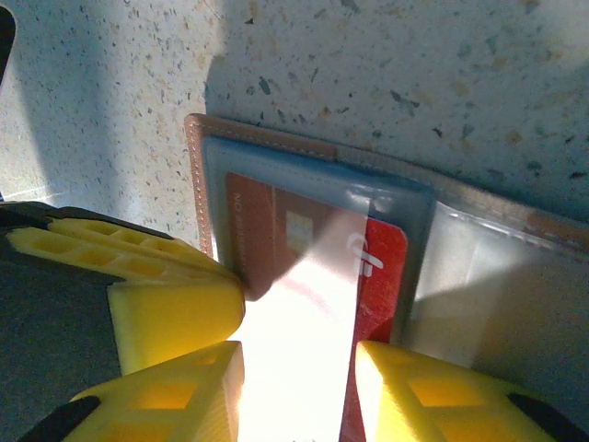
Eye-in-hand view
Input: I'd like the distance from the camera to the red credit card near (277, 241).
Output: 3.9 in
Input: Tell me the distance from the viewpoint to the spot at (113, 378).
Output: 3.4 in
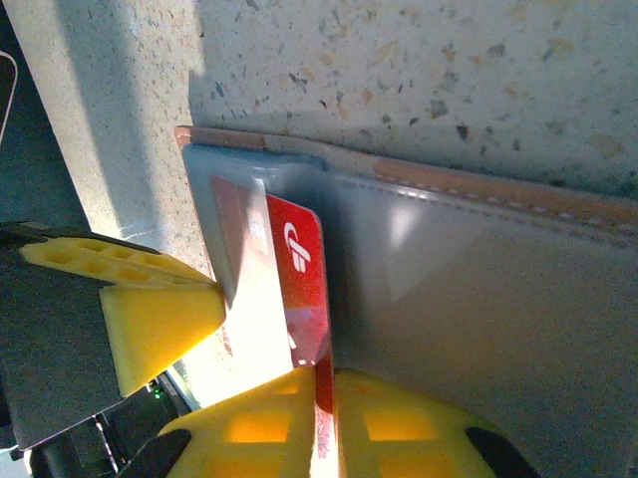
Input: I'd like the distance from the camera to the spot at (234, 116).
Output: 4.5 in
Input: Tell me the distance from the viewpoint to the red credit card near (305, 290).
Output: 3.6 in
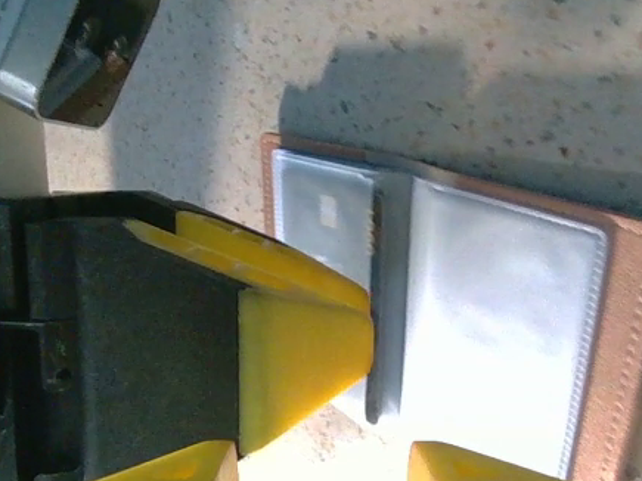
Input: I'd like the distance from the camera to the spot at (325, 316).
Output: 4.9 in
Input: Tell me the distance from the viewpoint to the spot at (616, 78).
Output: 5.1 in
